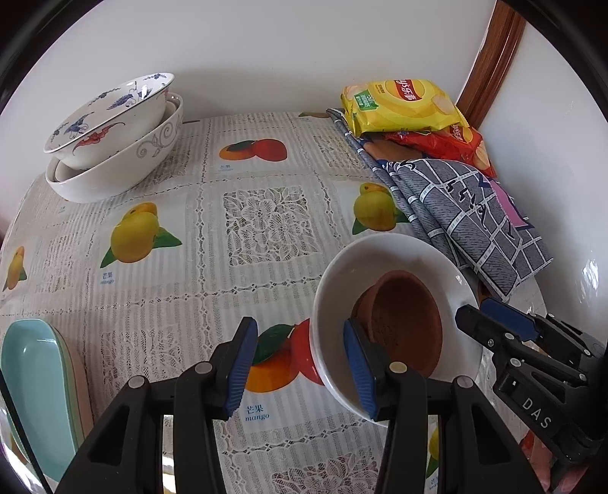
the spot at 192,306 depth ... 16.5 cm.
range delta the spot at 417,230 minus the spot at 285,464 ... 10.7 cm.
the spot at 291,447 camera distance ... 12.6 cm.
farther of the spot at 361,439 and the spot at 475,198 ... The spot at 475,198.
